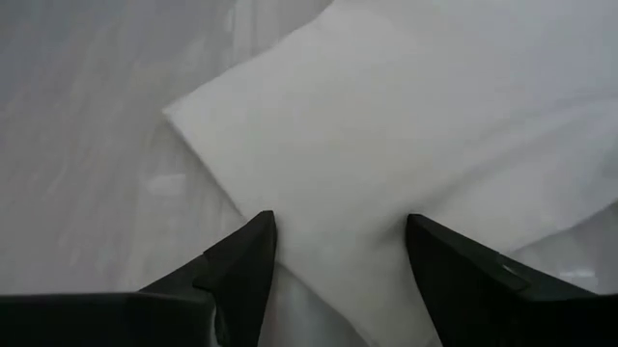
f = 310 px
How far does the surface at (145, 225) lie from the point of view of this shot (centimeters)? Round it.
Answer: 11
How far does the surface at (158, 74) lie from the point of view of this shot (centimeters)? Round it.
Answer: 14
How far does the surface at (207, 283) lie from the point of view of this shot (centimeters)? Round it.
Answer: 6
